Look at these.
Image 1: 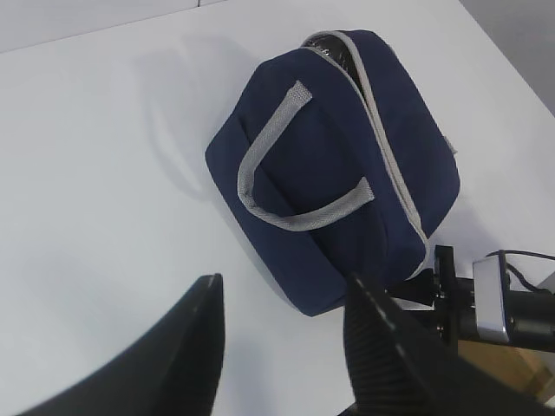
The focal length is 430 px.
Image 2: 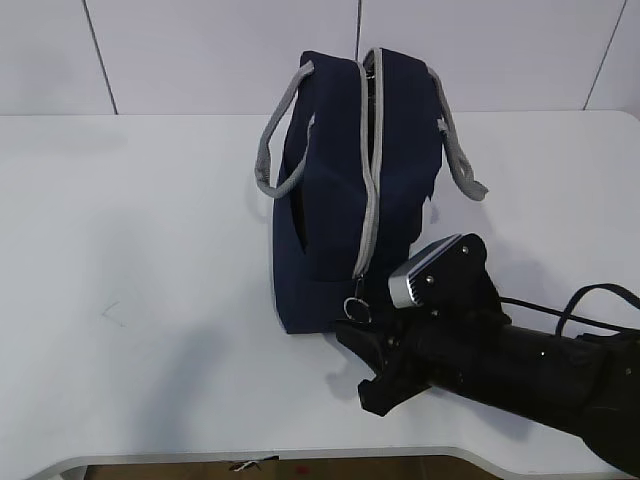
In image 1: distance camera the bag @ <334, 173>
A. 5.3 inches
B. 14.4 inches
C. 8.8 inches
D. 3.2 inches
B
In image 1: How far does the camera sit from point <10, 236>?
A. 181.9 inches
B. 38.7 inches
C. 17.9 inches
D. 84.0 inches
C
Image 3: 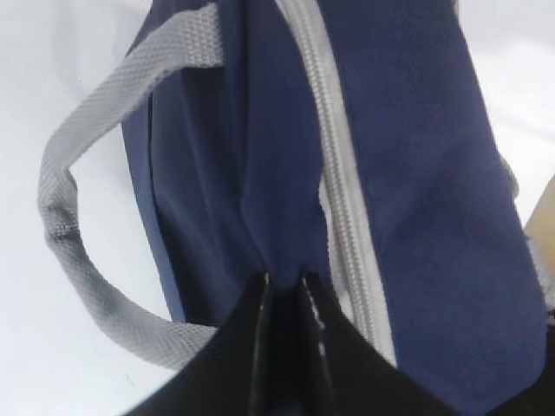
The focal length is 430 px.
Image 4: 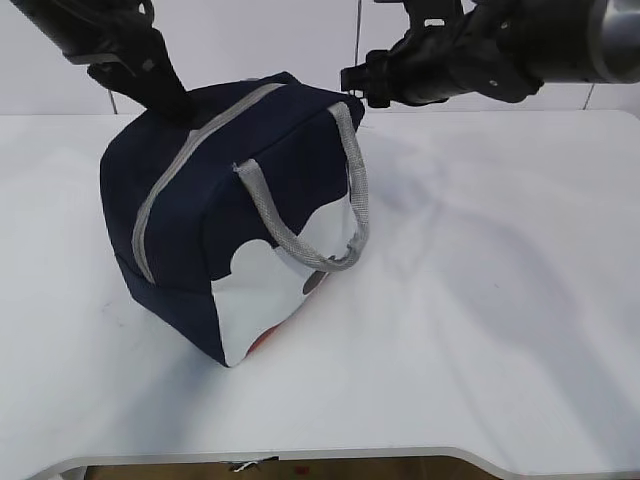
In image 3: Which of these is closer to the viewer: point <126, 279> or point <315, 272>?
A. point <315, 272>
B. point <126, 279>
A
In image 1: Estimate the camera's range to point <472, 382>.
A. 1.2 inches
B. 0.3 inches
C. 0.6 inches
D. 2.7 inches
D
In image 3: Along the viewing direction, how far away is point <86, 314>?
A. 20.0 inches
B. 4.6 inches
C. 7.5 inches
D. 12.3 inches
D
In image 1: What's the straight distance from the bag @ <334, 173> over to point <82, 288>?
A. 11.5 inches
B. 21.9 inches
A
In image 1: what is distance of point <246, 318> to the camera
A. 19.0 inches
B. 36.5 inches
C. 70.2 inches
A
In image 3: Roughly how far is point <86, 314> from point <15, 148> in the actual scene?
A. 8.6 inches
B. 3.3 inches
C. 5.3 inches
C
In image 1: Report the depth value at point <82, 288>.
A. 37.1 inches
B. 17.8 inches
B
